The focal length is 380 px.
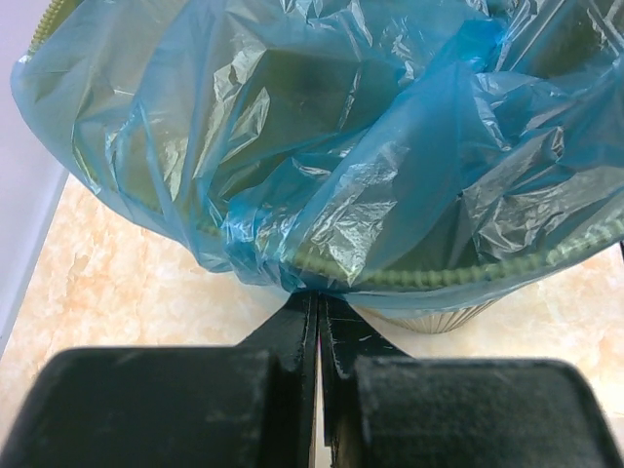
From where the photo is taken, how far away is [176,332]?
0.433 m

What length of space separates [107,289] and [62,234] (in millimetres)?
134

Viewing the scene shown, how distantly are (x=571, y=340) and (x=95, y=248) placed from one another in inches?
22.13

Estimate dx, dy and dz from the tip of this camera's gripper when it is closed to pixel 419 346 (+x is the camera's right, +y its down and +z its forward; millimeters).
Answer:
(96, 86, 208)

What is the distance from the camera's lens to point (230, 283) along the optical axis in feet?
1.437

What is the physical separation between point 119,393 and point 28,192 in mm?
685

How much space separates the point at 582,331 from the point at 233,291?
0.342 m

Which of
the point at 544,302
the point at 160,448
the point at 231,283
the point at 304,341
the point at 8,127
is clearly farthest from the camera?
the point at 8,127

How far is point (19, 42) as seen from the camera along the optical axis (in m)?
0.564

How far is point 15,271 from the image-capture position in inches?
21.34

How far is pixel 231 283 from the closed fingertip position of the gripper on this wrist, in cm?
30.7

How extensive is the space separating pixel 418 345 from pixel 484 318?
65 millimetres

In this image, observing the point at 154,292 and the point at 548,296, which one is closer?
the point at 548,296

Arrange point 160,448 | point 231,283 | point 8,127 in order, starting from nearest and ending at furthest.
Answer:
point 160,448 → point 231,283 → point 8,127

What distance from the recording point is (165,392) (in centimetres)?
3.2

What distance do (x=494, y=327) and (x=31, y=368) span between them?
542 mm

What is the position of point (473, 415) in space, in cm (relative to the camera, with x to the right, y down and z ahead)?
(1.3, 1.5, 3.0)

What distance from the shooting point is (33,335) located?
490mm

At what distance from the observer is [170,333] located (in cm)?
43.5

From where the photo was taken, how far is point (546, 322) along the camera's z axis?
335 mm

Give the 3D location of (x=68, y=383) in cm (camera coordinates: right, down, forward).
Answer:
(-2.2, 1.3, 3.3)

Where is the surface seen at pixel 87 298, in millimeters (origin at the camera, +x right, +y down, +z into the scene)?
(-297, 83, 488)

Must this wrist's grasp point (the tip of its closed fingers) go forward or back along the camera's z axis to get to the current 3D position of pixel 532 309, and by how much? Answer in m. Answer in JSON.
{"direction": "forward", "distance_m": 0.193}

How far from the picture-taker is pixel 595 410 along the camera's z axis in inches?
1.23

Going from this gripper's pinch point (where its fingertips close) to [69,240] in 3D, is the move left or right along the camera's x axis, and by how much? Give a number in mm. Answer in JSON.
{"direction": "left", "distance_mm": 352}

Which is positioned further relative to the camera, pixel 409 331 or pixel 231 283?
pixel 231 283

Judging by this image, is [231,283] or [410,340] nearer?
[410,340]
